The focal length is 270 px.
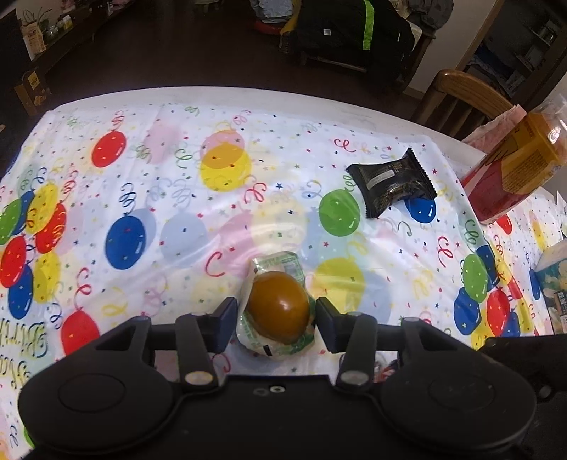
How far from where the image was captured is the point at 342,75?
4.901 feet

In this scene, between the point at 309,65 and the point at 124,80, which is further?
the point at 309,65

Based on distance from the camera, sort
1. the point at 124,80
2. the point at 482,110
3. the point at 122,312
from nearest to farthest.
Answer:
the point at 122,312, the point at 482,110, the point at 124,80

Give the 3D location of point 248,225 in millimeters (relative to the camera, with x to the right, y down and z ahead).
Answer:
(-23, -12, 204)

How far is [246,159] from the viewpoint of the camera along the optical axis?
229 millimetres

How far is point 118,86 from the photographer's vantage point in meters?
1.231

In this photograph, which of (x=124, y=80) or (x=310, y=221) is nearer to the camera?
(x=310, y=221)

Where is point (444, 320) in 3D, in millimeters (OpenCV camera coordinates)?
(149, 71, 195)

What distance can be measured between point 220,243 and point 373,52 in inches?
64.30

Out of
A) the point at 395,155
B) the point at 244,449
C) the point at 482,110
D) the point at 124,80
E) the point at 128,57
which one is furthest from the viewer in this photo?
the point at 128,57

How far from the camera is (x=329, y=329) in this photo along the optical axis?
0.115 meters

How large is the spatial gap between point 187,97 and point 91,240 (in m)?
0.186

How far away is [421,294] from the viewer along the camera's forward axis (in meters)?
0.201

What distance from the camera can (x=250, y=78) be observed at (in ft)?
4.425

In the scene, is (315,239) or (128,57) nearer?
(315,239)

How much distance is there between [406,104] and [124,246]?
1888 mm

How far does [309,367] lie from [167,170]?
0.198 metres

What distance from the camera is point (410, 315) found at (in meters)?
0.193

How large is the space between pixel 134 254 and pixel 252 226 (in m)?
0.095

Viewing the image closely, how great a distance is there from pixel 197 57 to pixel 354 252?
1835 millimetres

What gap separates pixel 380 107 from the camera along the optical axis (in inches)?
55.37

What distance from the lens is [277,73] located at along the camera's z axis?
1406mm

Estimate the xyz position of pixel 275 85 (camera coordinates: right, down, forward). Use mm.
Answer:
(-15, -904, 1346)
